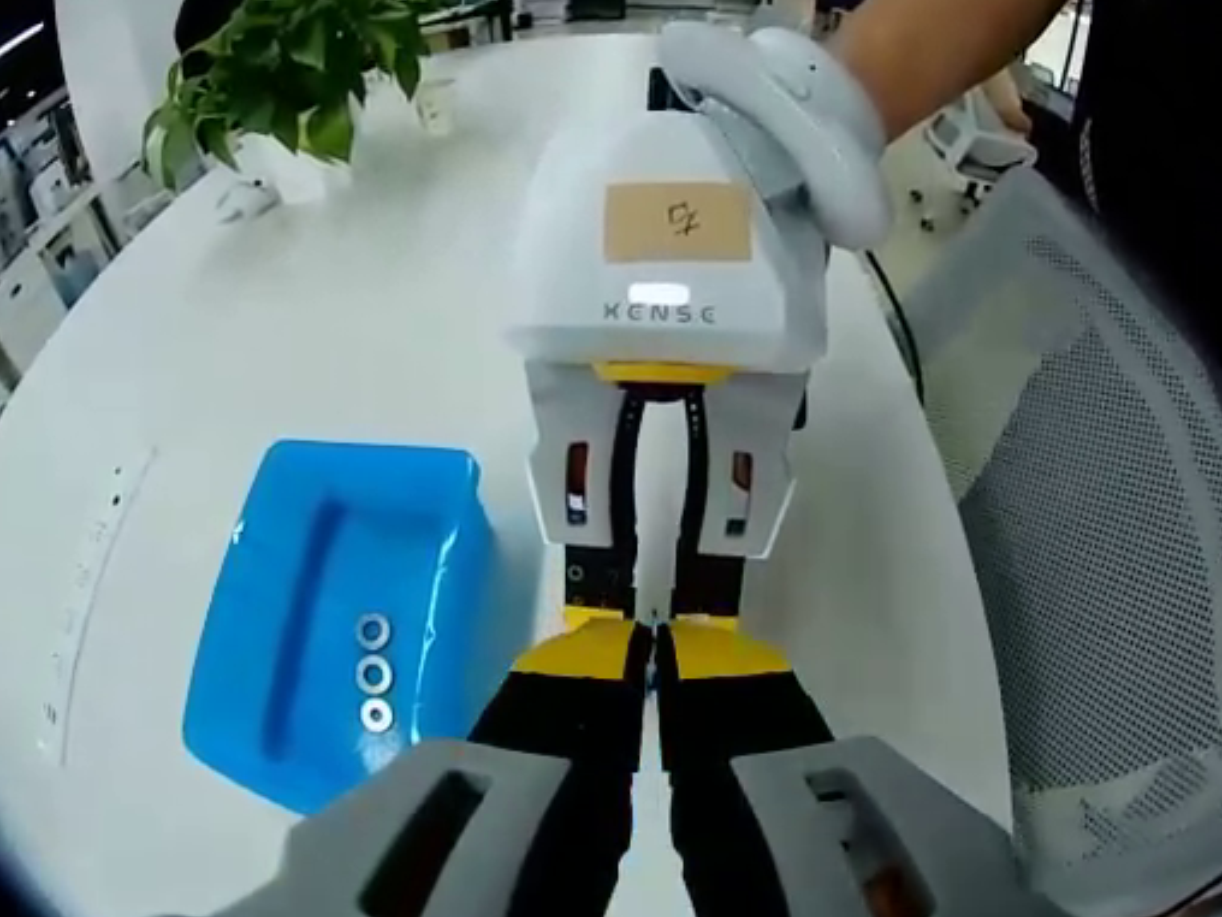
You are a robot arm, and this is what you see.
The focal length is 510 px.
* **the blue container at (352, 533) camera range:** 0.232 m
* **longest extent of the tan label at (655, 220):** 0.027 m
